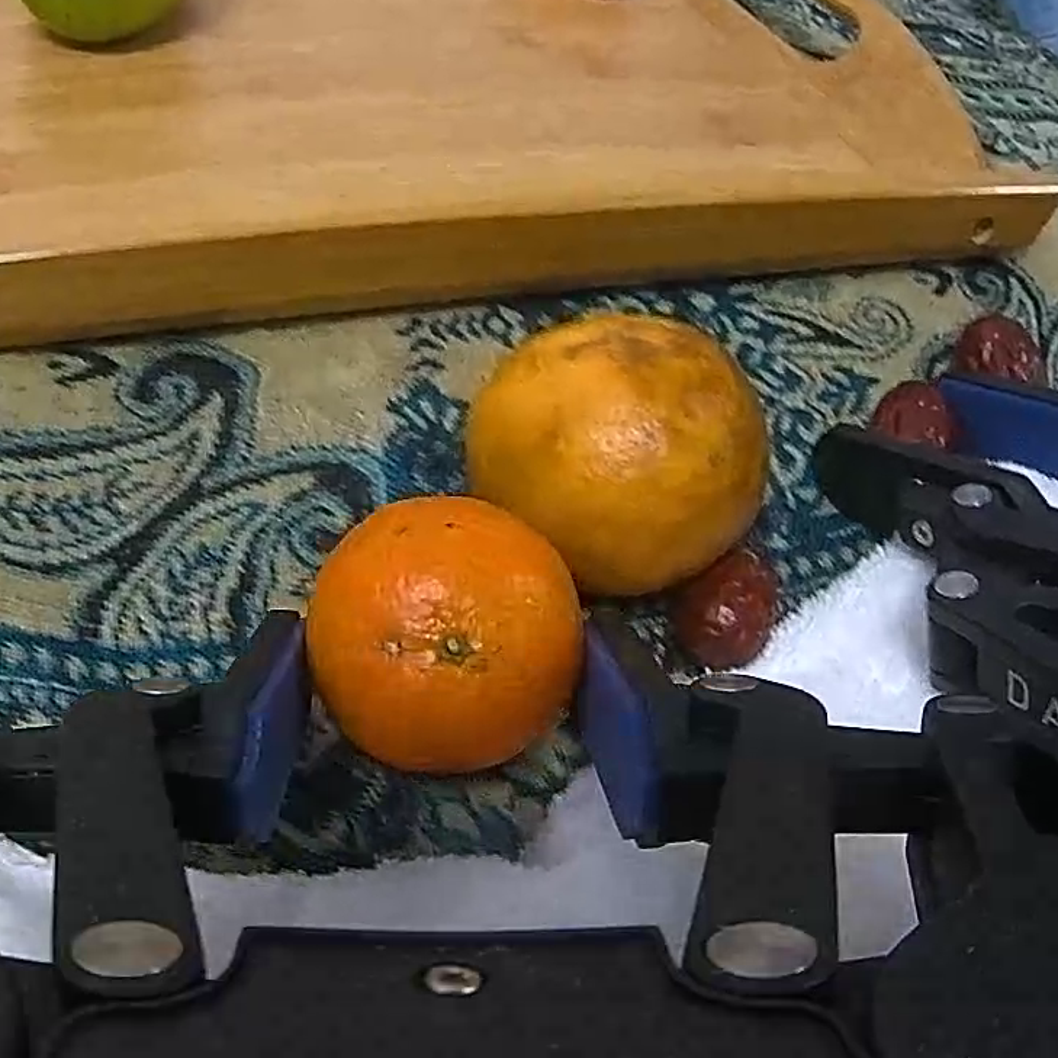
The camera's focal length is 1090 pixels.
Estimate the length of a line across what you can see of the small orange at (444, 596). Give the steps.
Actual span ≈ 3.9 cm
Edge pixels: (444, 497), (444, 775)
Apparent span = 775 − 497 = 278 px
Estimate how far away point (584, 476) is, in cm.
17.3
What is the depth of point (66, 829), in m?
0.075
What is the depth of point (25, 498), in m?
0.191
